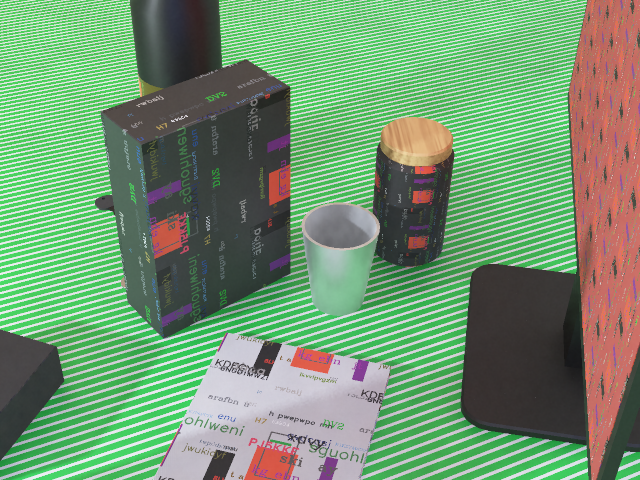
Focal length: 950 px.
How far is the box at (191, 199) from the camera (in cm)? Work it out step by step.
Actual span: about 16.4 cm
Edge pixels: (115, 211), (289, 186)
Apparent span = sqrt((289 - 115)^2 + (211 - 186)^2) = 176 px
Depth = focal length * actual span / apparent span = 950 * 16.4 / 176 = 88.5 cm
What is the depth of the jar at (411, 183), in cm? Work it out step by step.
Actual span: about 15.1 cm
Edge pixels: (401, 265), (420, 118)
Apparent span = sqrt((420 - 401)^2 + (265 - 118)^2) = 148 px
Depth = focal length * actual span / apparent span = 950 * 15.1 / 148 = 96.9 cm
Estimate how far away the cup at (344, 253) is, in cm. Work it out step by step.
Actual span: about 10.7 cm
Edge pixels: (337, 203), (352, 312)
Apparent span = sqrt((352 - 337)^2 + (312 - 203)^2) = 110 px
Depth = focal length * actual span / apparent span = 950 * 10.7 / 110 = 92.4 cm
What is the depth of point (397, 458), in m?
0.789
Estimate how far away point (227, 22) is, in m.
1.428
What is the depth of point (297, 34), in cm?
140.1
